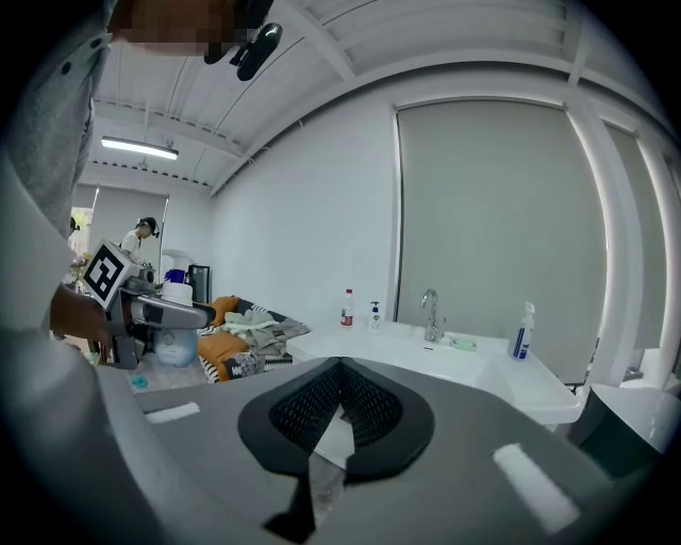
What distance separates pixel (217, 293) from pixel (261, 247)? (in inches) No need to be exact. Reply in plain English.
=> Measured point to point, pixel (217, 293) and pixel (261, 247) are 69 in apart.
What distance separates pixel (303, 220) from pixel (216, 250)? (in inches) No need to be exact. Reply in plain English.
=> Measured point to point, pixel (303, 220) and pixel (216, 250) are 97 in apart.
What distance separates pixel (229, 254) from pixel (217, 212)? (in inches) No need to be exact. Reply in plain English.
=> Measured point to point, pixel (229, 254) and pixel (217, 212) are 57 in apart.
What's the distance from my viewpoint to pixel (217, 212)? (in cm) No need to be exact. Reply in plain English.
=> In this image, the depth of pixel (217, 212) is roughly 277 cm.
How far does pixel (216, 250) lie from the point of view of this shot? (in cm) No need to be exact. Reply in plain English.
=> From where the picture was taken, pixel (216, 250) is about 260 cm away.
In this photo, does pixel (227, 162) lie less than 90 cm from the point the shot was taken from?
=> no
